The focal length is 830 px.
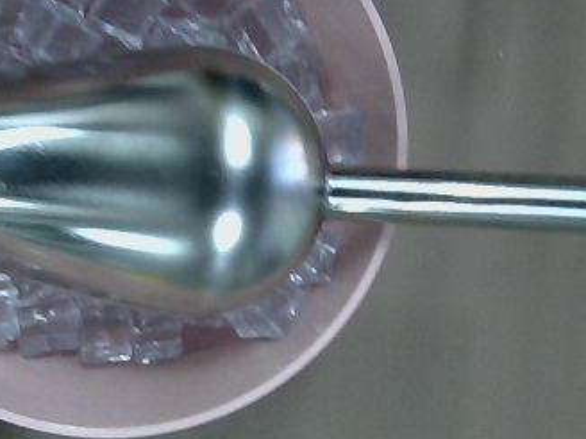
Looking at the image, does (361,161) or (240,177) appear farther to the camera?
(361,161)

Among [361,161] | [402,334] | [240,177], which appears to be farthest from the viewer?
[402,334]

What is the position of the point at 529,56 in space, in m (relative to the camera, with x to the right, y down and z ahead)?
(0.110, -0.076, 0.405)

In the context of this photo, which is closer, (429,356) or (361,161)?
(361,161)

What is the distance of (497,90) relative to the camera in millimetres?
402

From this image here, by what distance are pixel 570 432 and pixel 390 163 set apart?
195 millimetres

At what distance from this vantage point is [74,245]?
26.8 cm

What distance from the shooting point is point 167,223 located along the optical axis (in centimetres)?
26.4

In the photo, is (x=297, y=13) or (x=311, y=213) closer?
(x=311, y=213)

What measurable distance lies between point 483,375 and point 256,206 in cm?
18.8

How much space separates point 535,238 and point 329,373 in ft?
0.386

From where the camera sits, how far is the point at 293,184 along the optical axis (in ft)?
0.876

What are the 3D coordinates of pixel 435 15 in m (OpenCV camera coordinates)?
(0.065, -0.094, 0.395)

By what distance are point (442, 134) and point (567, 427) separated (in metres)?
0.155

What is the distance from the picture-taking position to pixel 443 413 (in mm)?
398

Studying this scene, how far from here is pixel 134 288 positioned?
0.276 metres

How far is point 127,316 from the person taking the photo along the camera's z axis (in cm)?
31.9

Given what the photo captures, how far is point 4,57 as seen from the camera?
0.298 metres

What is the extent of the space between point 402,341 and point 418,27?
14.6cm

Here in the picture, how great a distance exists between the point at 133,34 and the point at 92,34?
15 mm

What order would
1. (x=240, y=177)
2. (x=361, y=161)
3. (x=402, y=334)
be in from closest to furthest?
1. (x=240, y=177)
2. (x=361, y=161)
3. (x=402, y=334)

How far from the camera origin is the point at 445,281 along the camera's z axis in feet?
1.305

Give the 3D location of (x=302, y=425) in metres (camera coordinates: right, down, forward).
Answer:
(0.005, 0.097, 0.385)
